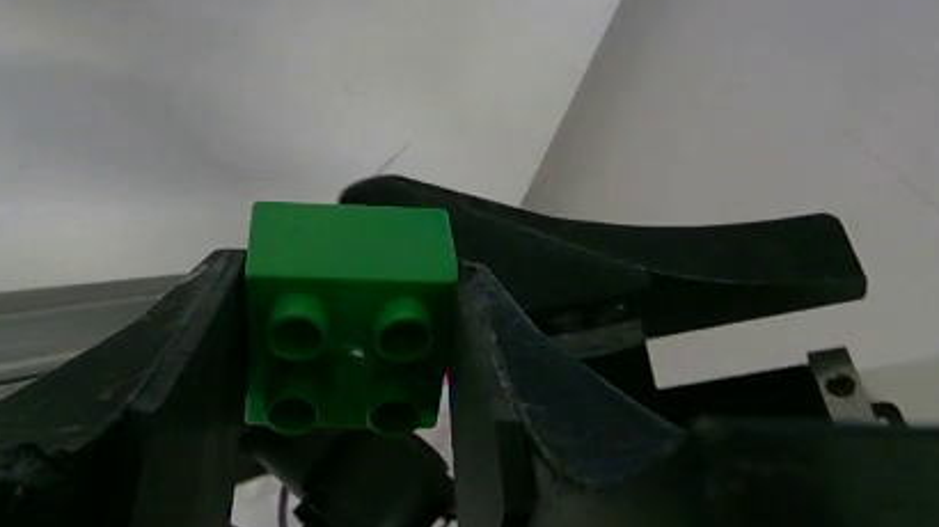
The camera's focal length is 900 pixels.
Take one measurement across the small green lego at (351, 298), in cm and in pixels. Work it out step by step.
True size ≈ 3.6 cm
Edge pixels: (351, 207), (351, 427)
Size in pixels = 427 − 207 = 220 px
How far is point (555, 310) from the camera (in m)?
0.199
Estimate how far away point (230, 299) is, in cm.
12.3
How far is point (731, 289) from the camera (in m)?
0.202
